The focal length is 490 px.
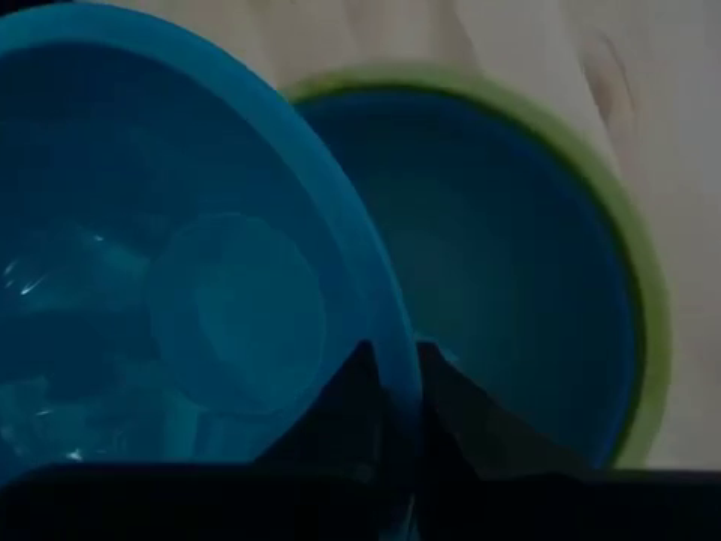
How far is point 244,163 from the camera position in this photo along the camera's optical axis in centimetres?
12.3

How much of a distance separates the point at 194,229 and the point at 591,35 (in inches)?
7.69

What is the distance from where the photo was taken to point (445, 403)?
7.3 cm

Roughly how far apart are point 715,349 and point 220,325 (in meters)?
0.213

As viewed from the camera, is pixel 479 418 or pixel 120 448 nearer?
pixel 479 418

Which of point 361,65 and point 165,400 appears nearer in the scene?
point 165,400

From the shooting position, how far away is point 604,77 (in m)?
0.221

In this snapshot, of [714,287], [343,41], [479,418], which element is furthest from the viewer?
[343,41]

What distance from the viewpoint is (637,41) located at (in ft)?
0.714

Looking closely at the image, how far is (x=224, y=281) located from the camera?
14.1 cm

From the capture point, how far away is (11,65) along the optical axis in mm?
104

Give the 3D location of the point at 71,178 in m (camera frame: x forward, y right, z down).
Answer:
(0.135, -0.082, -0.026)

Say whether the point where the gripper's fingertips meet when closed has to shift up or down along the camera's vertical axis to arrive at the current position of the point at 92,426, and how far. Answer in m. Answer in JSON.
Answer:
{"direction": "down", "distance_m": 0.029}

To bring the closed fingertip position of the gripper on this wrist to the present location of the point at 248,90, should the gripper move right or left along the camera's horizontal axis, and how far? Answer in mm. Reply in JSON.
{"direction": "left", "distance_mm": 27}

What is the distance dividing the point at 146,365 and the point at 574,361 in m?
0.140

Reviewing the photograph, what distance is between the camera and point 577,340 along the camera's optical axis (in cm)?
16.4

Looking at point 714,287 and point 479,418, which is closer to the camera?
point 479,418

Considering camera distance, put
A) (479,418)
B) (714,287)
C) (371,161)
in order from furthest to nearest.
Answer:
(714,287) → (371,161) → (479,418)

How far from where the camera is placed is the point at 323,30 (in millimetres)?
247

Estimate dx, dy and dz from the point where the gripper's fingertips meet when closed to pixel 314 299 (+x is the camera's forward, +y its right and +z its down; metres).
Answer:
(0.026, -0.020, -0.011)

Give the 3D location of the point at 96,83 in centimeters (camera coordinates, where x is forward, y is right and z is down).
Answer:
(11.1, -6.1, -4.3)

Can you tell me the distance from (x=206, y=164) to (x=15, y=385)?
0.093 metres

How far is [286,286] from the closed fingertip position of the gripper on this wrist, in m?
0.042

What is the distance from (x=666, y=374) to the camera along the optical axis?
8.77 inches

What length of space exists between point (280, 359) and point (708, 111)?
0.688 ft

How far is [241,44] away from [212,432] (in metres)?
0.202

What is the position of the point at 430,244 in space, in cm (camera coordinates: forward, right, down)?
(19.1, 2.7, -1.0)
